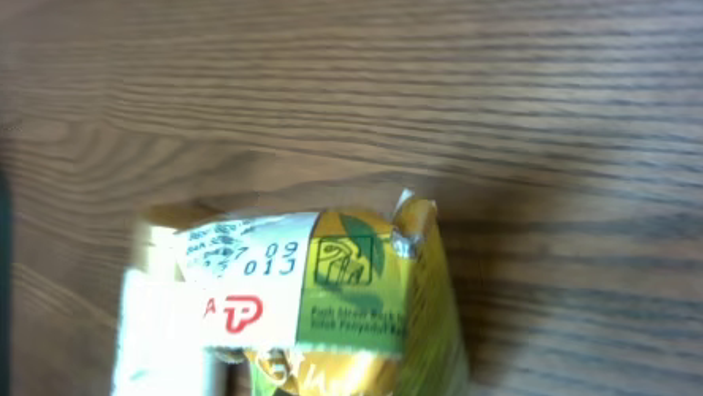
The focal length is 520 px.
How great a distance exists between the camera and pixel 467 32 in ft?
0.62

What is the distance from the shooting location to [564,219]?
0.17 meters

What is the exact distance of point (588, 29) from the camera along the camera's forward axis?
0.549 feet

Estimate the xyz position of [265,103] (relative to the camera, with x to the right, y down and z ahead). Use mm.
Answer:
(-42, -45, 246)

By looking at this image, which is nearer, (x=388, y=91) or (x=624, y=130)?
(x=624, y=130)

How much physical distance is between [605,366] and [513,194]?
63mm

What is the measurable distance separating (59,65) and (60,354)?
0.712 feet

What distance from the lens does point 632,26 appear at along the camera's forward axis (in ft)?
0.53

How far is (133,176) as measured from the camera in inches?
12.22

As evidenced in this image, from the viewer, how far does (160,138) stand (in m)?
0.29

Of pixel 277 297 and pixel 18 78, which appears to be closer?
pixel 277 297

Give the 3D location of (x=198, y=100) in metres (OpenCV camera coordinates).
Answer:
(-0.082, -0.052, 0.272)

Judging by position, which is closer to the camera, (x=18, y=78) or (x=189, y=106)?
(x=189, y=106)

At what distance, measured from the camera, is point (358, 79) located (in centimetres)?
21.6

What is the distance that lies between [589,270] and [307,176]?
12.1 cm

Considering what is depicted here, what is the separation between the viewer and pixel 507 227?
0.606 ft

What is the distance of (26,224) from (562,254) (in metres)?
0.40
